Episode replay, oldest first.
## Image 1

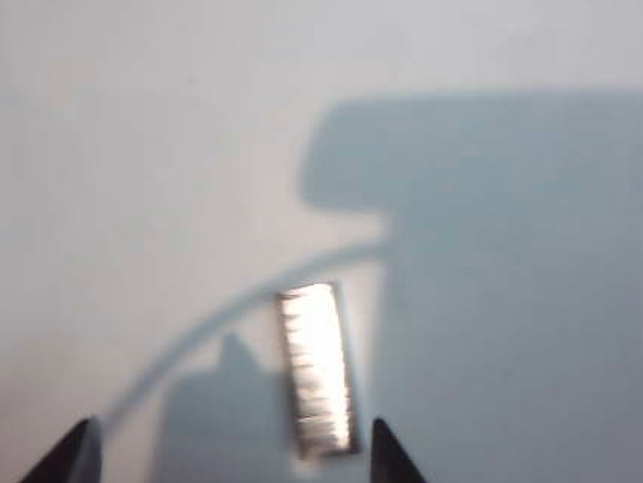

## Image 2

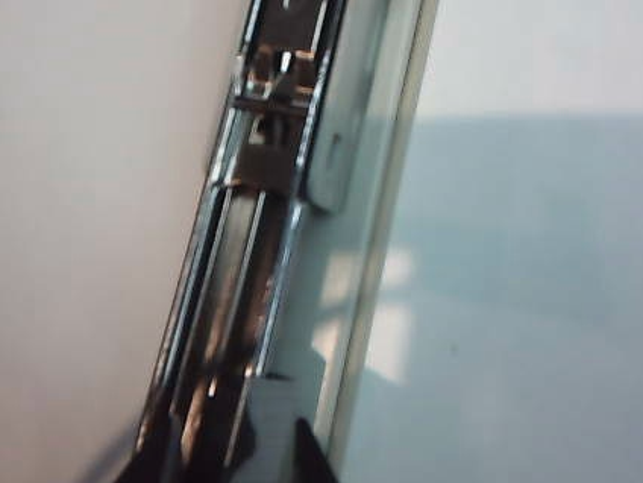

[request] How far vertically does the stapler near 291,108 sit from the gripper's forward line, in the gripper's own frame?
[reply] Up 3.3 centimetres
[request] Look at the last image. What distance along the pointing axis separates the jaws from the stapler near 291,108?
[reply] Around 3.5 centimetres
